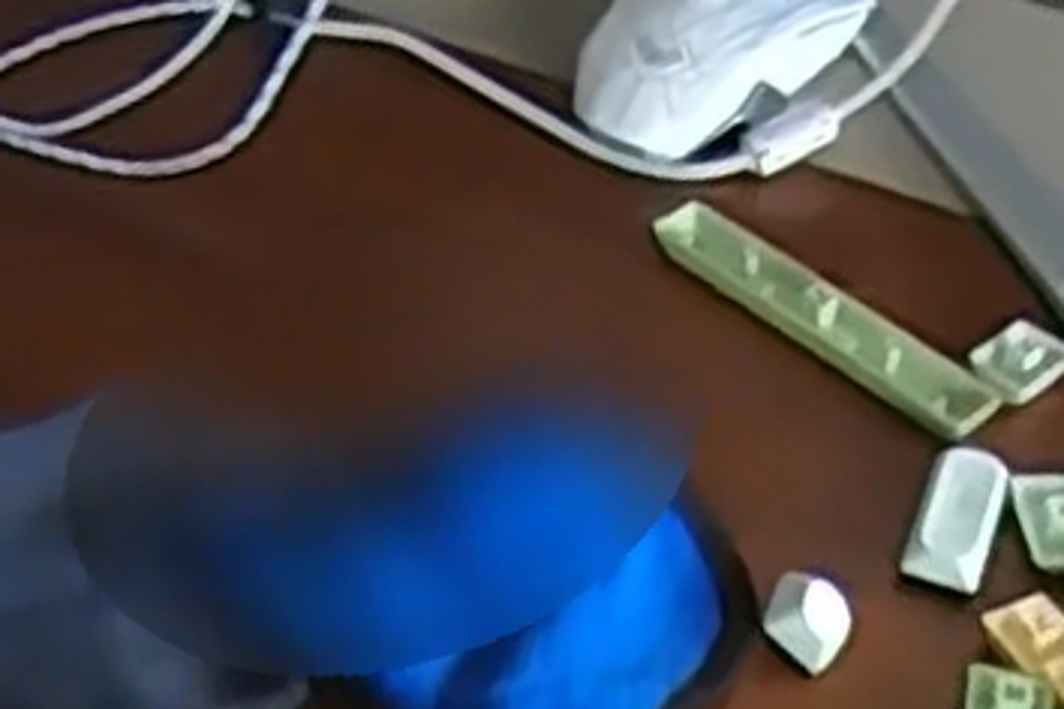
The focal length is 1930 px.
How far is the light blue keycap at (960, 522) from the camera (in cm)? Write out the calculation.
Opposite edges: (978, 448), (934, 590)
True size: about 3.8 cm
Size in pixels = sqrt((978 - 934)^2 + (590 - 448)^2) = 149 px
Depth = focal length * true size / size in pixels = 1930 * 3.8 / 149 = 49.2 cm
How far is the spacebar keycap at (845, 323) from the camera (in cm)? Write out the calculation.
Opposite edges: (662, 216), (985, 425)
True size: about 10.9 cm
Size in pixels = sqrt((985 - 662)^2 + (425 - 216)^2) = 385 px
Depth = focal length * true size / size in pixels = 1930 * 10.9 / 385 = 54.6 cm
